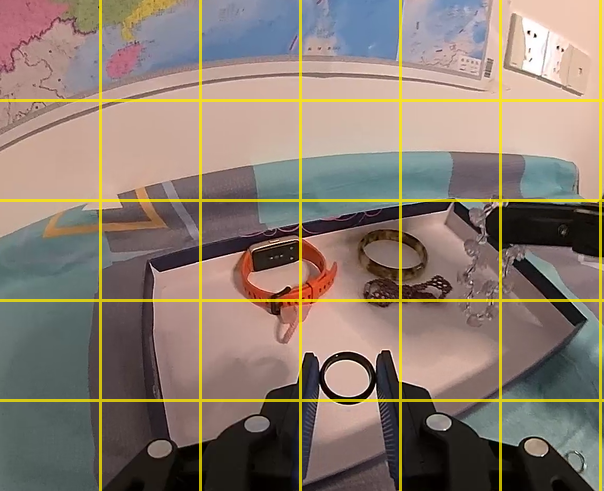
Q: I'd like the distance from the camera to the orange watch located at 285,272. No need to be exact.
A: 26 centimeters
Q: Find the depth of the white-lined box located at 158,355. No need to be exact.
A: 18 centimeters
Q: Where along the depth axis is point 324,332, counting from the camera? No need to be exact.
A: 21 centimeters
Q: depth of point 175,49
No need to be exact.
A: 24 centimeters
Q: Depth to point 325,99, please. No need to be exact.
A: 32 centimeters
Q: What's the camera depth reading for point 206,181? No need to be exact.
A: 31 centimeters
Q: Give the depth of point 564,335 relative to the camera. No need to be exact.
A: 19 centimeters
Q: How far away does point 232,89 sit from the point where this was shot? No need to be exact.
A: 28 centimeters
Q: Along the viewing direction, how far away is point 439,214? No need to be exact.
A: 31 centimeters
